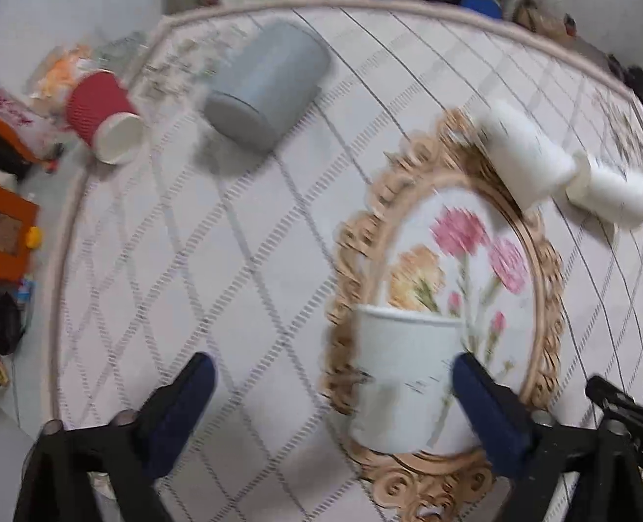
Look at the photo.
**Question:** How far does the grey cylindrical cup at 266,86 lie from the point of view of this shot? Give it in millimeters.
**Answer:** 197 mm

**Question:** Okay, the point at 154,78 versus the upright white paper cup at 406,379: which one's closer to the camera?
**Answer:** the upright white paper cup at 406,379

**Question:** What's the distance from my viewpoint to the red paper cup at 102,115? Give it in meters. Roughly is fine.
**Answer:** 0.22 m

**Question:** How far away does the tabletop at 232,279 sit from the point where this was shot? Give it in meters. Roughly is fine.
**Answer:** 0.24 m

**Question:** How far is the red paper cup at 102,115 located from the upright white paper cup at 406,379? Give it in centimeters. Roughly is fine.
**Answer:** 35 cm

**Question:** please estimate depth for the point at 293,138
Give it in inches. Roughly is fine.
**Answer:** 10 in

